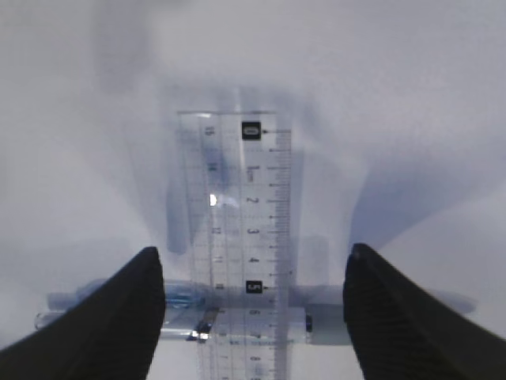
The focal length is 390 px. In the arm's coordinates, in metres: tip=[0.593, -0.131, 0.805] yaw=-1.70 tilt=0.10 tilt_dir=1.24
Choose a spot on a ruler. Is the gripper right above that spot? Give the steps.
Ruler: pixel (238, 199)
Spot straight below the gripper: (250, 256)
Offset right in the picture ≈ -0.003 m
Offset up in the picture ≈ 0.024 m
Picture right, in the arm's axes = (cos(yaw), sin(yaw)) = (cos(-1.70), sin(-1.70)) = (-0.129, -0.992)
Picture up, in the arm's axes = (-sin(yaw), cos(yaw)) = (0.992, -0.129)
Move = offset right * picture right + offset up * picture up = -0.003 * (-0.129, -0.992) + 0.024 * (0.992, -0.129) = (0.024, 0.000) m
Goal = tip + move = (0.593, -0.131) + (0.024, 0.000) = (0.617, -0.131) m
Distance to move = sqrt(0.024^2 + 0.000^2) = 0.024 m
Lined up (within 0.02 m)? 0.024 >= 0.02, so no
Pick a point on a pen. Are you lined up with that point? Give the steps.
Pen: pixel (178, 304)
Spot straight below the gripper: (250, 256)
Offset right in the picture ≈ -0.025 m
Offset up in the picture ≈ -0.021 m
Picture right, in the arm's axes = (cos(yaw), sin(yaw)) = (cos(-1.70), sin(-1.70)) = (-0.129, -0.992)
Picture up, in the arm's axes = (-sin(yaw), cos(yaw)) = (0.992, -0.129)
Move = offset right * picture right + offset up * picture up = -0.025 * (-0.129, -0.992) + (-0.021) * (0.992, -0.129) = (-0.018, 0.028) m
Goal = tip + move = (0.593, -0.131) + (-0.018, 0.028) = (0.575, -0.103) m
Distance to move = sqrt((-0.018)^2 + 0.028^2) = 0.033 m
Lined up (within 0.02 m)? 0.033 >= 0.02, so no
